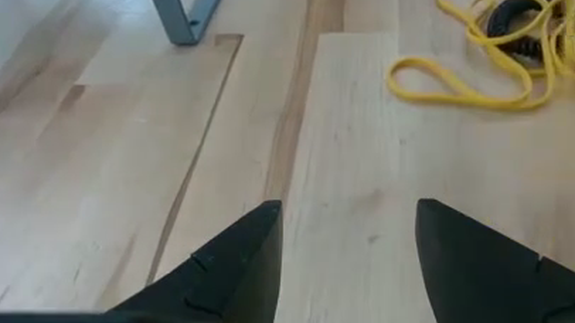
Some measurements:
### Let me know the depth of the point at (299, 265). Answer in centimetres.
16.6cm

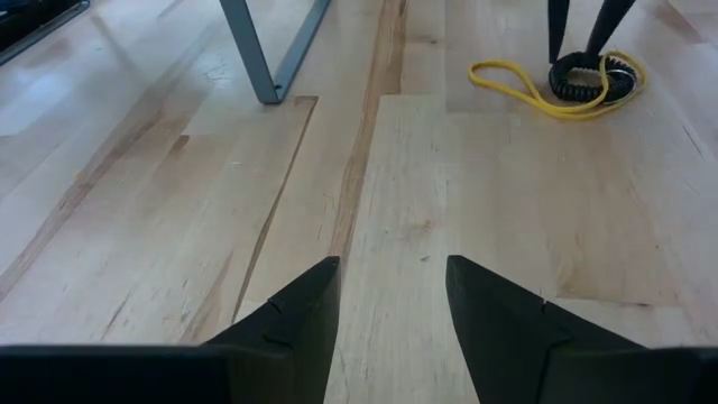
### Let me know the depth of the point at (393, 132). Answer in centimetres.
22.3cm

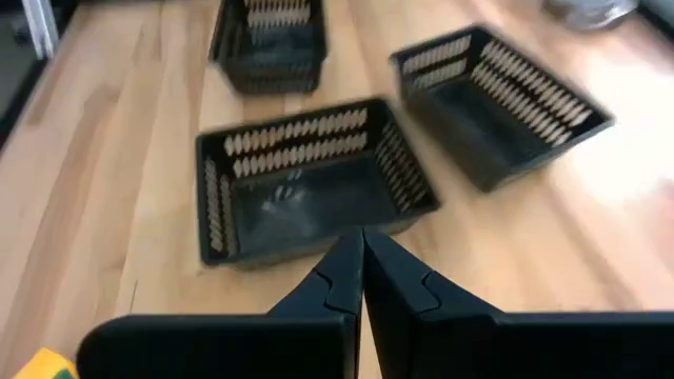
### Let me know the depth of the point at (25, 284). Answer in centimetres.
25.4cm

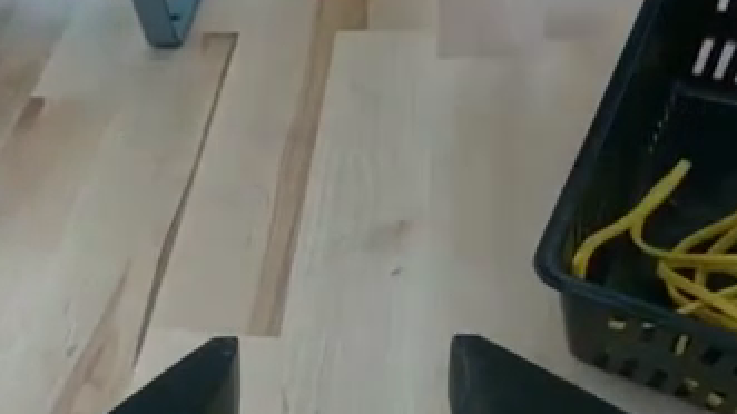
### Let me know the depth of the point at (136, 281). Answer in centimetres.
23.9cm

